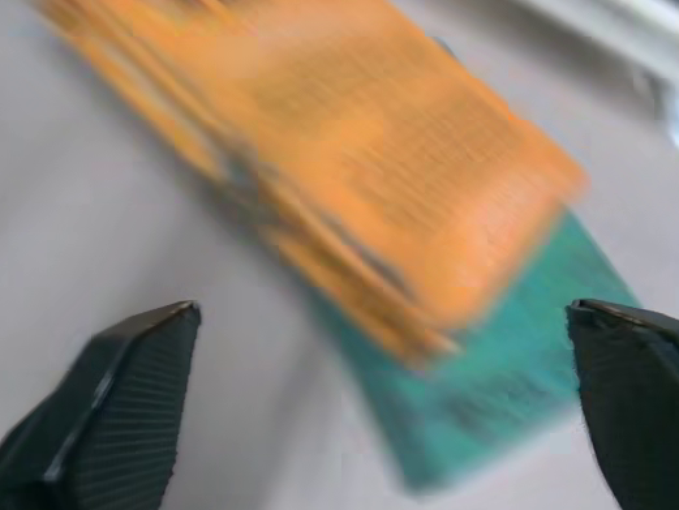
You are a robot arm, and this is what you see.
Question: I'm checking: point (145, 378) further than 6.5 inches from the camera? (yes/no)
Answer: No

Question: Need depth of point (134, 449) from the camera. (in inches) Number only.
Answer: 2.7

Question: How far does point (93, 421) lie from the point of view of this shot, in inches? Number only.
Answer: 2.4

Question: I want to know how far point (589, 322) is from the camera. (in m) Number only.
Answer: 0.092

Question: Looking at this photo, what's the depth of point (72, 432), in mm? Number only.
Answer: 59

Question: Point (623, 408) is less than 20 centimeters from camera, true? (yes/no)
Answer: Yes

